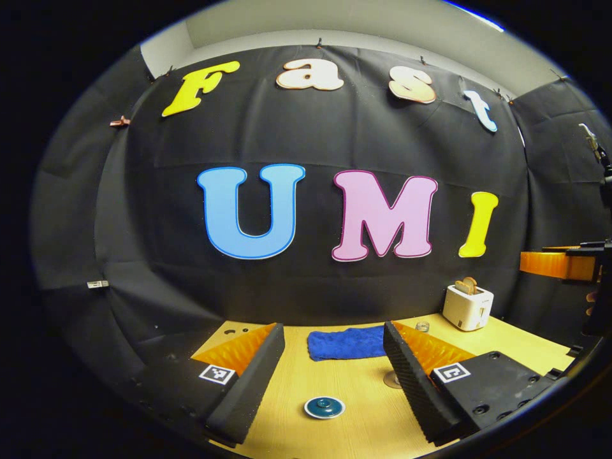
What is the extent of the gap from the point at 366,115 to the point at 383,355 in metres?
0.861

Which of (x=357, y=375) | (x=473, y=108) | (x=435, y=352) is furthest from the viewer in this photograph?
(x=473, y=108)

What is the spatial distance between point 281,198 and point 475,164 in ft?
2.369

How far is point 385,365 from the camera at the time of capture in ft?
1.383

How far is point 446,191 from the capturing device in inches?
22.56

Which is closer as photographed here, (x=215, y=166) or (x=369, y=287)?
(x=215, y=166)

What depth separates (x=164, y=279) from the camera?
2.077 ft

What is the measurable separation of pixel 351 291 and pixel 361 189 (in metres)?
0.380

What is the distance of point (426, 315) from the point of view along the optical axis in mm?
664

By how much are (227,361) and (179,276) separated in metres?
0.710

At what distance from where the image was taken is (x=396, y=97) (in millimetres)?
531

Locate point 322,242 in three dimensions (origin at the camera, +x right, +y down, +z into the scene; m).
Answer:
(0.051, 0.045, 0.615)

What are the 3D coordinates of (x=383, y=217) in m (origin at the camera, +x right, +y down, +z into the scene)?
(0.237, -0.045, 0.593)

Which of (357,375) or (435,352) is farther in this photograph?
(357,375)

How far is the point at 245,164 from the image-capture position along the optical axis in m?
0.578

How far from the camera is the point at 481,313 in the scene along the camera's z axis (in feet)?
1.465

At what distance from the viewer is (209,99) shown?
54.2cm

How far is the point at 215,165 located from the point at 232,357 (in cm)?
62.7

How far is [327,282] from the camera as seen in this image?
0.640 m

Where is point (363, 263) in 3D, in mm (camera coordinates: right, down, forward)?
(183, 124, 625)

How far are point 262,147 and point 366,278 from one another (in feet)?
1.903

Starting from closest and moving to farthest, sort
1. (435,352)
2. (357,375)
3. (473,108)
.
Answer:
1. (435,352)
2. (357,375)
3. (473,108)

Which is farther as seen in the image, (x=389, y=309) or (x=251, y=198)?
(x=389, y=309)
